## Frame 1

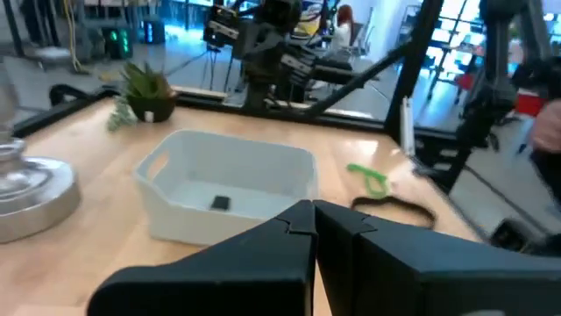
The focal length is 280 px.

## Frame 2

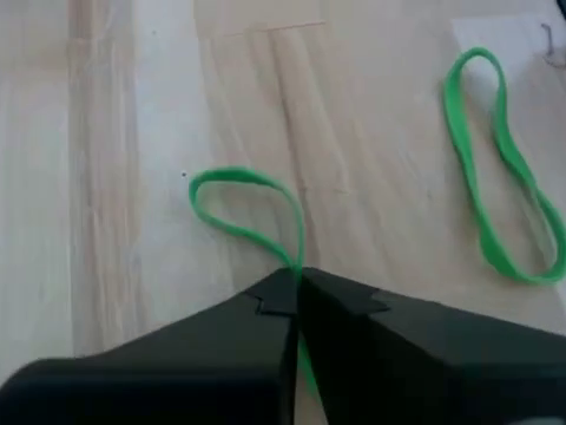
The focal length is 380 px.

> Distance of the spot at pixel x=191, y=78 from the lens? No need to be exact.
13 centimetres.
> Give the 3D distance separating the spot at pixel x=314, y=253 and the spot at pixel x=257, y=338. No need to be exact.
6 centimetres.
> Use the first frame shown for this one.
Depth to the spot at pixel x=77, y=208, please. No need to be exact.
34 centimetres.
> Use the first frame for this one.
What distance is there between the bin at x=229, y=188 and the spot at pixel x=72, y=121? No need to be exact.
37 centimetres.
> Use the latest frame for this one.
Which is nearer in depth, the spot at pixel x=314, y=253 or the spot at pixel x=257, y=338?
The spot at pixel x=257, y=338.
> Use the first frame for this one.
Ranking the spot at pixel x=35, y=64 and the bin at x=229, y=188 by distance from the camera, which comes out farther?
The spot at pixel x=35, y=64.
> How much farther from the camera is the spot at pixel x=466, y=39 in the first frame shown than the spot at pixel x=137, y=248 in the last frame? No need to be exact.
380 centimetres.
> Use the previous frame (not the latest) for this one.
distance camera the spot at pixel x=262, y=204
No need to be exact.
40 centimetres.
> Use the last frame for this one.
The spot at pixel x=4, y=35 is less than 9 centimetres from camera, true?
No.
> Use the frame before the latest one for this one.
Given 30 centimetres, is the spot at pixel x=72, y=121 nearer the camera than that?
No.
